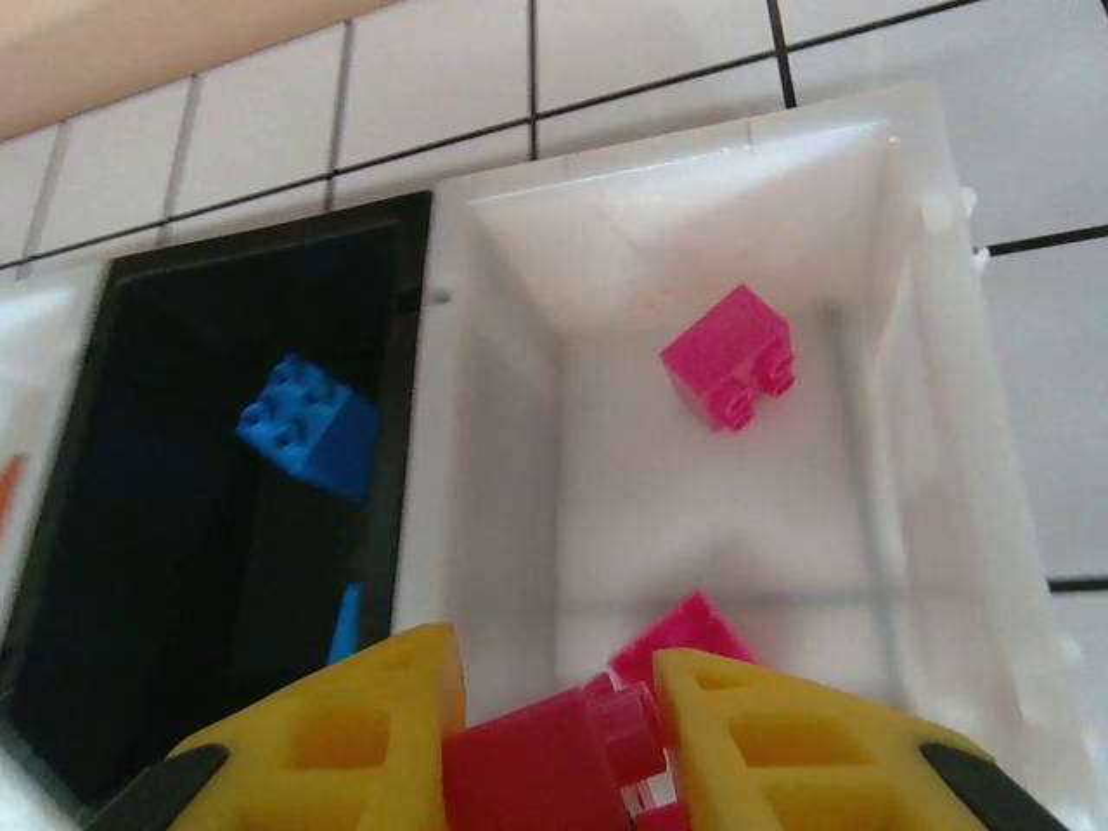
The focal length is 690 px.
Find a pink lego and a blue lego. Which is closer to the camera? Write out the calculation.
Pink lego: pixel (733, 355), depth: about 18.8 cm
Blue lego: pixel (309, 423), depth: about 21.9 cm
Depths: 18.8 < 21.9
Closer to the camera: pink lego
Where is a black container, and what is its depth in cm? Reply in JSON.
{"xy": [186, 575], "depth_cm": 22.6}
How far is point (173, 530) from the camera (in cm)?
22.4
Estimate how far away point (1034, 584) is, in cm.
11.2
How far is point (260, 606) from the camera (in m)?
0.247
